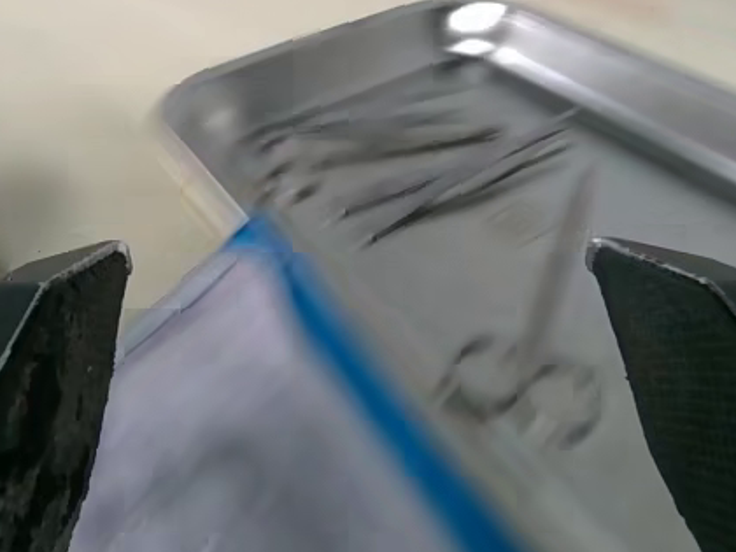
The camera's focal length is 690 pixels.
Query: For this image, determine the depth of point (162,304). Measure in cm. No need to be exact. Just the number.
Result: 23
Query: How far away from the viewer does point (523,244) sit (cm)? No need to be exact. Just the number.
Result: 26
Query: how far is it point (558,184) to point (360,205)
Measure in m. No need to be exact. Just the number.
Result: 0.08
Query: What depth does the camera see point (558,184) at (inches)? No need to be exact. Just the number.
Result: 11
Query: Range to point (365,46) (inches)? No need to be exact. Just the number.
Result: 14
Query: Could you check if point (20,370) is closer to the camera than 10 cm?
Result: yes
